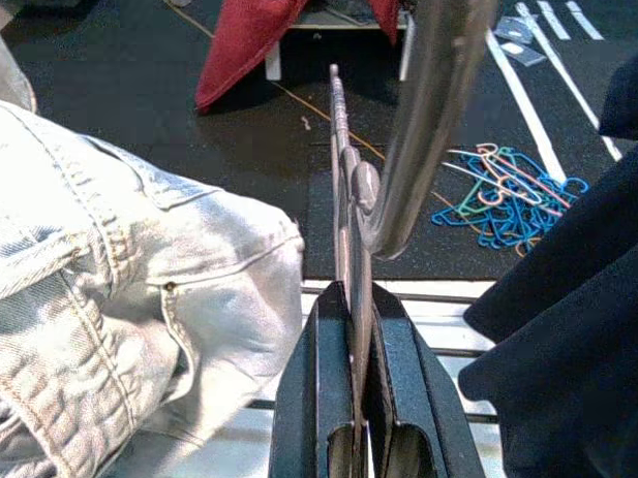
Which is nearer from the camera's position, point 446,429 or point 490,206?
point 446,429

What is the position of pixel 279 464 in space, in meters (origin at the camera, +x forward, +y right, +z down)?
(0.062, -0.006, 0.033)

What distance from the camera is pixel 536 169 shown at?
1193 mm

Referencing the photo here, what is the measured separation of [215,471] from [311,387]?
78.3cm

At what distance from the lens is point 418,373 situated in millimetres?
74

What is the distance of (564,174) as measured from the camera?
1.189 metres

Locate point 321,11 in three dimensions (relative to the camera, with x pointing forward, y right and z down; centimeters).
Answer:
(132.5, 0.7, -71.9)

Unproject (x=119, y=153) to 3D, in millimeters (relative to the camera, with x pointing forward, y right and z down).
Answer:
(221, -105, -45)

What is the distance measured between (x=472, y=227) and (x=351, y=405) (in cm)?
106.7

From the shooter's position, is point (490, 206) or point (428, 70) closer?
point (428, 70)

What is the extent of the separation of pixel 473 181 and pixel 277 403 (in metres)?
1.190

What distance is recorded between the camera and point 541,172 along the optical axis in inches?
46.62

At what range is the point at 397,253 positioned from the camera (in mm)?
64

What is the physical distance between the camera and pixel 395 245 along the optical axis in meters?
0.062

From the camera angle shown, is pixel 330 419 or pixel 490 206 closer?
pixel 330 419

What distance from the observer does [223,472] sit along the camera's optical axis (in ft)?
2.398

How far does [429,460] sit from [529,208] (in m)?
1.166

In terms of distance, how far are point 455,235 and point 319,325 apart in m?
1.027

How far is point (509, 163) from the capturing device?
120.4cm

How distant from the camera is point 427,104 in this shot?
64mm
